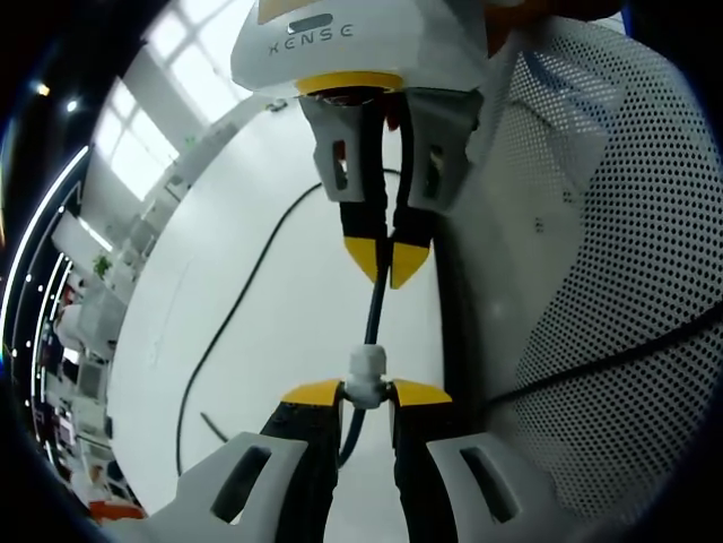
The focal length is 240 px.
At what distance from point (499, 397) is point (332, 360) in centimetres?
15.9

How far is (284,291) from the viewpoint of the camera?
11.73 inches

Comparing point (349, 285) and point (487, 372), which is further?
point (349, 285)

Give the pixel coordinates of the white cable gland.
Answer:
(367, 376)

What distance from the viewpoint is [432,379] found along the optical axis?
18.1 cm

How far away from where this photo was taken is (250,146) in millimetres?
851

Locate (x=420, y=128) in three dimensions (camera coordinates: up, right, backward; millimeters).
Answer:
(62, 23, -86)

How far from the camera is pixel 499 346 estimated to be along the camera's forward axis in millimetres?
173

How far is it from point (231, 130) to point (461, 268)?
103.68 inches

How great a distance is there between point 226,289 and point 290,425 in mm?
354

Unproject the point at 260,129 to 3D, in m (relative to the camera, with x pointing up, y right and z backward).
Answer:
(0.762, -0.552, -1.006)

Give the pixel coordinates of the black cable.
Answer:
(376, 300)

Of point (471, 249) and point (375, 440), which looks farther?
point (471, 249)

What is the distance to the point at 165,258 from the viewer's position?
2.001 feet

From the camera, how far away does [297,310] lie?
27.3cm

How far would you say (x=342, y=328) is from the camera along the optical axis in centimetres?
23.9

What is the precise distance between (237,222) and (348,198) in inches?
17.37

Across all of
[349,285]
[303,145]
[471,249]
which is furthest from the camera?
[303,145]

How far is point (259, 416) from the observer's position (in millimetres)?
216
